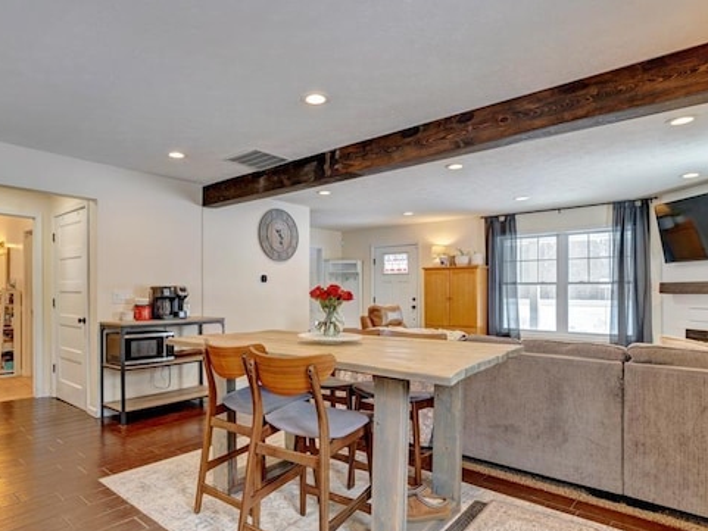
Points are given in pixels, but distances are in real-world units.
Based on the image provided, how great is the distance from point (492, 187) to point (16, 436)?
5539 millimetres

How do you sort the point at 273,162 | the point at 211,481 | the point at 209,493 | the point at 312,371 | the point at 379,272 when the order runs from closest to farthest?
the point at 312,371 → the point at 209,493 → the point at 211,481 → the point at 273,162 → the point at 379,272

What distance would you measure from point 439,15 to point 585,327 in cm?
606

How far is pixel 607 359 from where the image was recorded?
272 cm

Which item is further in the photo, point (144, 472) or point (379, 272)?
point (379, 272)

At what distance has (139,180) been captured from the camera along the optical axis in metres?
4.52

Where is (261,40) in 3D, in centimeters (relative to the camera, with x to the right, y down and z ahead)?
(-47, -112, 225)

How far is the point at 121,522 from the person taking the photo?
7.12 ft

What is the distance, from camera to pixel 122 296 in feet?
14.1

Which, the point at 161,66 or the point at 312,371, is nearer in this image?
the point at 312,371

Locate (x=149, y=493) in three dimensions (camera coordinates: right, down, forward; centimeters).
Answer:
(-124, 138, 250)

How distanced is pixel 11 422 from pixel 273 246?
11.4ft

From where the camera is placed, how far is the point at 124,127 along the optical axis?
3.29 metres

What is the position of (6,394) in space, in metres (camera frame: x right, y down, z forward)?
(-4.12, 1.54, 4.79)

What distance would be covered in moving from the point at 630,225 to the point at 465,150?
170 inches

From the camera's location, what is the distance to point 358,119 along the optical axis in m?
3.38

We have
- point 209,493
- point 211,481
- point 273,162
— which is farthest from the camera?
point 273,162

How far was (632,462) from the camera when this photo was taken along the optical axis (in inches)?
101

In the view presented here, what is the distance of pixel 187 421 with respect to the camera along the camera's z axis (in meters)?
4.06

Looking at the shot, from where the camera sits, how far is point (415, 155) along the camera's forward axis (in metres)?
3.56

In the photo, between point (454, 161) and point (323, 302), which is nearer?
point (323, 302)

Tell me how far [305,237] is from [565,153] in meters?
3.46

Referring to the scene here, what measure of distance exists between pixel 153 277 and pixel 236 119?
7.21ft
